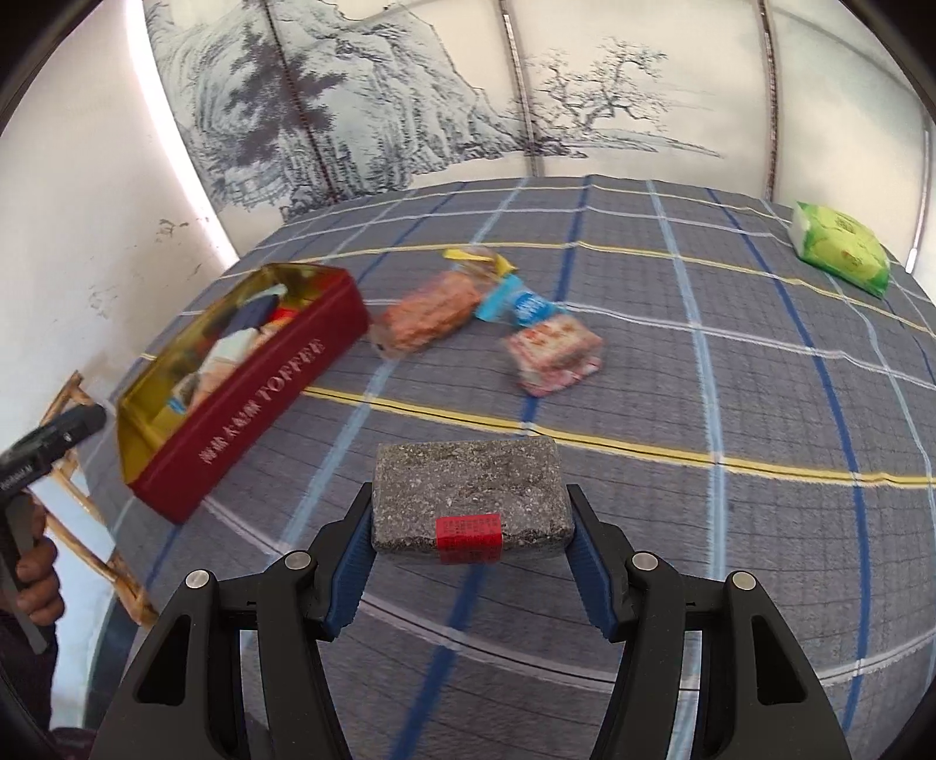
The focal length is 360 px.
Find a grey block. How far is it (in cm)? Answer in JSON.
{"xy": [471, 497], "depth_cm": 9.7}
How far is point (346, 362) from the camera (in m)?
0.257
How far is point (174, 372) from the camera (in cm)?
28.2
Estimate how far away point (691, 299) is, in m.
0.232
